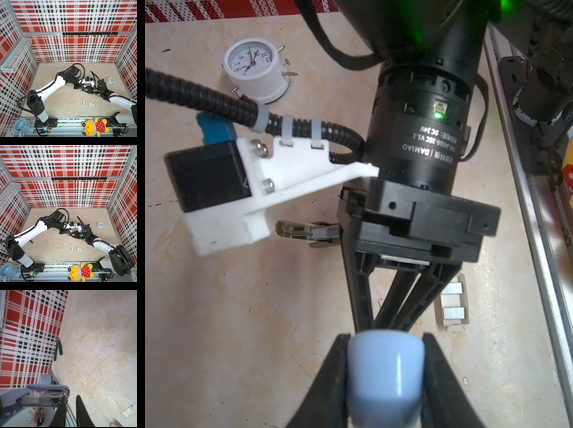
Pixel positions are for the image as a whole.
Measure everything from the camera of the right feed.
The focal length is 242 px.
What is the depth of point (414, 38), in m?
0.103
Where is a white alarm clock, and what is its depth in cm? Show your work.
Position in the image: (249, 61)
Edges: (232, 84), (280, 57)
Size in the image = sqrt((280 - 232)**2 + (84 - 57)**2) = 55 px
True size ~ 8.0 cm
Distance = focal length * true size / size in the image = 242 * 8.0 / 55 = 35.2 cm
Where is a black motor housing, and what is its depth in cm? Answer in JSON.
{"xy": [423, 148], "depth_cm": 11.9}
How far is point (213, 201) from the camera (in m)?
0.109
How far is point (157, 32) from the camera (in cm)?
44.9
